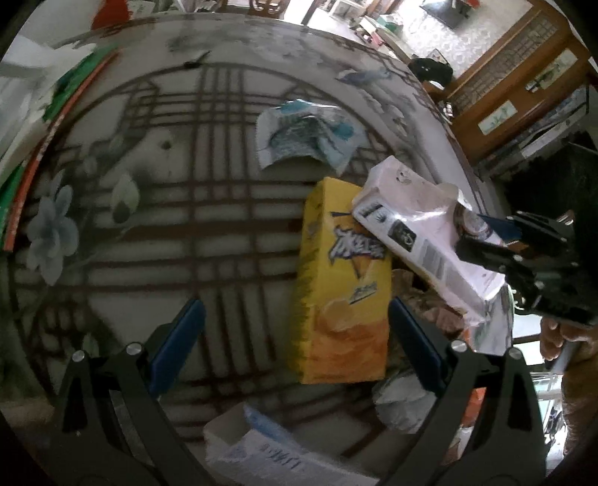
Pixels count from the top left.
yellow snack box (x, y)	(x=344, y=284)
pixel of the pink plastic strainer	no pink plastic strainer visible
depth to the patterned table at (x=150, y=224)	13.6 cm
